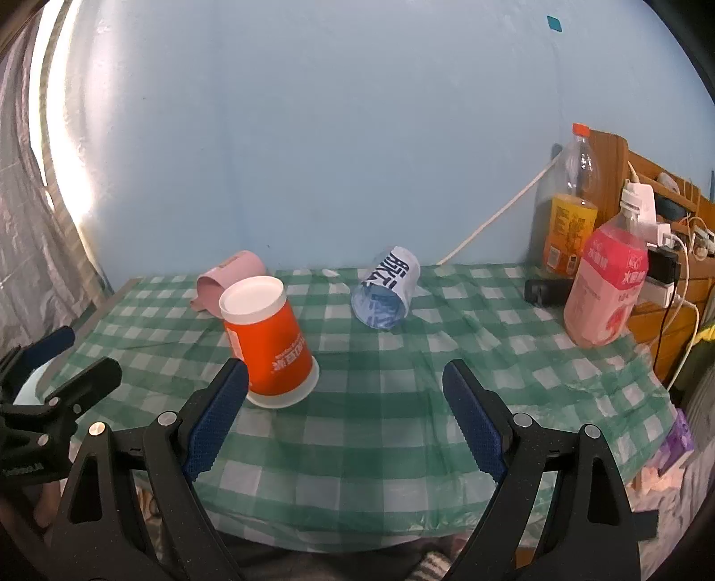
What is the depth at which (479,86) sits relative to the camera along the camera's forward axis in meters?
0.294

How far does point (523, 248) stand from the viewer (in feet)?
1.396

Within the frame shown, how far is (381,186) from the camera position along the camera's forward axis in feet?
1.319

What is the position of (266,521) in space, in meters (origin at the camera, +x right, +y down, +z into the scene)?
(-0.064, 0.179, 0.152)

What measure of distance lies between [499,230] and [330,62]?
383mm

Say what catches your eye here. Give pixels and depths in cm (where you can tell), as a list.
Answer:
- clear blue cup (387, 293)
- pink bottle (603, 282)
- blue wall (358, 134): 36.2 cm
- orange-label bottle (568, 210): 30.2 cm

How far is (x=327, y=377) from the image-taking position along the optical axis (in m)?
0.283

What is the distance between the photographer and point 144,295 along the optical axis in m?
0.461

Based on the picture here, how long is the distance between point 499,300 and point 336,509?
34.1 centimetres

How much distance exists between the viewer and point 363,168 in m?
0.389

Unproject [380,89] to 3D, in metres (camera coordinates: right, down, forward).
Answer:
(0.047, -0.290, 0.320)

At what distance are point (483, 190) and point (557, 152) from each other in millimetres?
166

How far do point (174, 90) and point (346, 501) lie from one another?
2.042 ft

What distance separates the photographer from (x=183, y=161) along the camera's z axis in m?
0.395

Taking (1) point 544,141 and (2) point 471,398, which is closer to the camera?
(2) point 471,398

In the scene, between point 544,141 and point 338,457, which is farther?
point 544,141

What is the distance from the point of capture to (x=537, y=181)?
14.03 inches

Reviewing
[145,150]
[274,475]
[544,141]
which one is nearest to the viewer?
[274,475]
